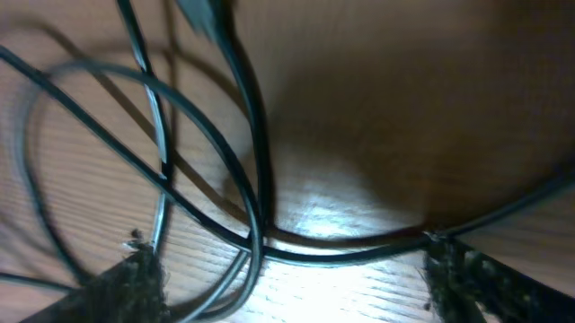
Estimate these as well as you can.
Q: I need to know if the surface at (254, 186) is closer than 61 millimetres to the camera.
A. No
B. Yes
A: A.
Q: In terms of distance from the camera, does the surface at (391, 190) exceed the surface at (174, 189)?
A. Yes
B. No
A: B.
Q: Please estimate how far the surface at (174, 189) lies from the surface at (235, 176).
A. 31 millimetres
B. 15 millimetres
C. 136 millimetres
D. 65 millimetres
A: A.
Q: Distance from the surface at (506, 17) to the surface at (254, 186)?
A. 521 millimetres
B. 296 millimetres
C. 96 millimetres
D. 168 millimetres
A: C.
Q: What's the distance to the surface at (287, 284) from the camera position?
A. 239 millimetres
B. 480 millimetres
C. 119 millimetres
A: C.
